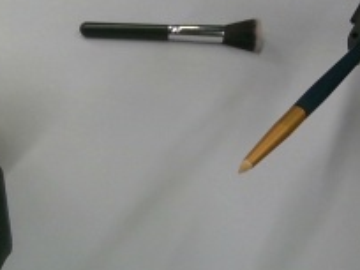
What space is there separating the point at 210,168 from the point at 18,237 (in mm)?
121

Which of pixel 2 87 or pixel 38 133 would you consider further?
pixel 2 87

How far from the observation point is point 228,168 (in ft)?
0.805

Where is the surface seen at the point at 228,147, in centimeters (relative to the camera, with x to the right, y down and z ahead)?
(3.2, 0.8, 25.6)

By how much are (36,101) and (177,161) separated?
11.2 centimetres

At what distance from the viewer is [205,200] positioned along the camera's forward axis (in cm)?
22.8

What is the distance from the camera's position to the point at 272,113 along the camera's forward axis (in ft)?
0.923

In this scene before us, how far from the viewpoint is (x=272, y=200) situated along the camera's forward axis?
9.16 inches

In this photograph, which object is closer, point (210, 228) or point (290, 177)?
point (210, 228)

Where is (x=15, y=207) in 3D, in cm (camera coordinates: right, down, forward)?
(-9.6, 4.2, 21.3)

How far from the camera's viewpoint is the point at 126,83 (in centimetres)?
28.8

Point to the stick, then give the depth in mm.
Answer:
(306, 103), 159 mm

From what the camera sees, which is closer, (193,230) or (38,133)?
(193,230)

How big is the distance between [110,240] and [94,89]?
122 mm

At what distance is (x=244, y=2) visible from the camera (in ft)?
1.228

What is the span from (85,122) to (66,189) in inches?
2.16

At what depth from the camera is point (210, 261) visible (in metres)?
0.203

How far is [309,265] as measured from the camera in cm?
20.7
